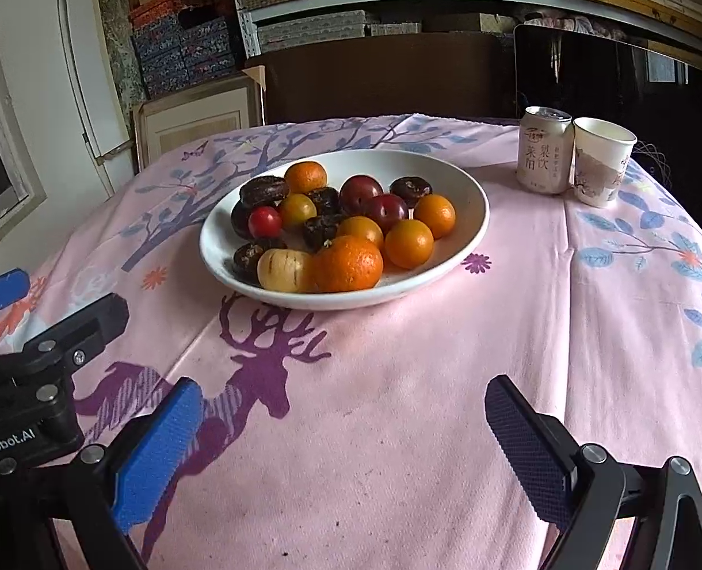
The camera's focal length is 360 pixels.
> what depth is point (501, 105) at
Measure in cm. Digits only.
97.2
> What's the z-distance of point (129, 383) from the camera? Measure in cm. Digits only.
22.3
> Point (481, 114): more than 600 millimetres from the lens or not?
yes
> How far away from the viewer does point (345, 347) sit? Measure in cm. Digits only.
22.9
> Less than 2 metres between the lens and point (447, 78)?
yes
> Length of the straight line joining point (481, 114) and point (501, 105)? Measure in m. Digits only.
0.077
